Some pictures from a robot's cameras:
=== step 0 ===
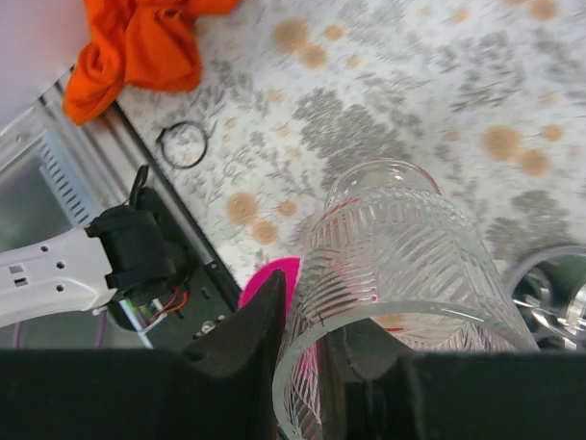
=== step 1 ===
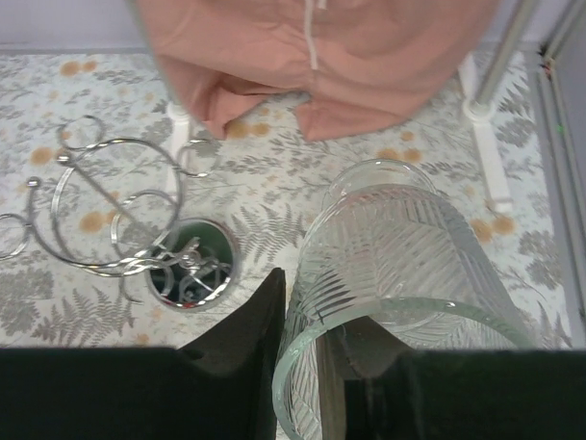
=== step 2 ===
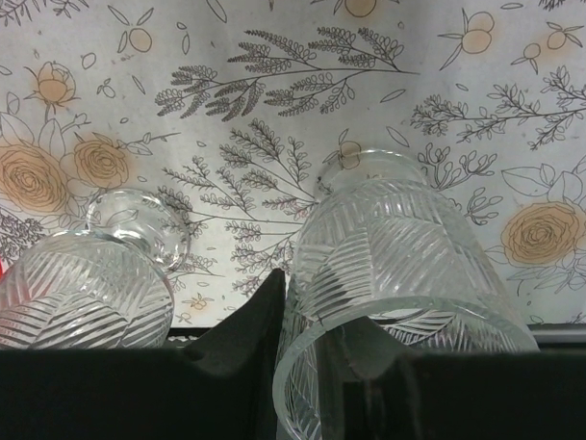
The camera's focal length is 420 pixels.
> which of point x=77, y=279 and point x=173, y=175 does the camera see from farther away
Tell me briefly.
Point x=173, y=175, by depth.
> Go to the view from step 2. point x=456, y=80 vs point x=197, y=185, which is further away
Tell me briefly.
Point x=197, y=185, I'd say.
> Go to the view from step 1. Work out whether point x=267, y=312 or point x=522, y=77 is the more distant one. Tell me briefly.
Point x=522, y=77, it's more distant.
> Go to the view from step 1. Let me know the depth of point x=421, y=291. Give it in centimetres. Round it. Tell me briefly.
About 9 cm from the camera.
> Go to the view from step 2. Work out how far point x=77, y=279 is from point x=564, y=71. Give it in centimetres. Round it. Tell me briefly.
They're about 20 cm apart.
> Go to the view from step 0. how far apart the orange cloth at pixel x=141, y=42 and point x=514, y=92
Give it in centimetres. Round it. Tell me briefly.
Straight line: 44 cm.
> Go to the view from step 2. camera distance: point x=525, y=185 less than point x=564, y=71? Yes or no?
No
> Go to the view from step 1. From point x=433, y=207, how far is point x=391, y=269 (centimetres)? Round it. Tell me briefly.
Somewhere around 4 cm.
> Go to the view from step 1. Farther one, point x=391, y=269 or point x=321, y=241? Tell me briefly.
Point x=321, y=241 is the farther one.
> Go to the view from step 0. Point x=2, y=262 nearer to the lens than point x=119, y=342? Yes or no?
Yes
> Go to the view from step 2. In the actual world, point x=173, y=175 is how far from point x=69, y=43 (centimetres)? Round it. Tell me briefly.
~7 cm
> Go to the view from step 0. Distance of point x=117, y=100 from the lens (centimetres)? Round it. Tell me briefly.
Close to 56 cm.
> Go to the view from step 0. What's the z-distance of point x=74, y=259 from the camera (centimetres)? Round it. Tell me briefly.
Roughly 34 cm from the viewpoint.
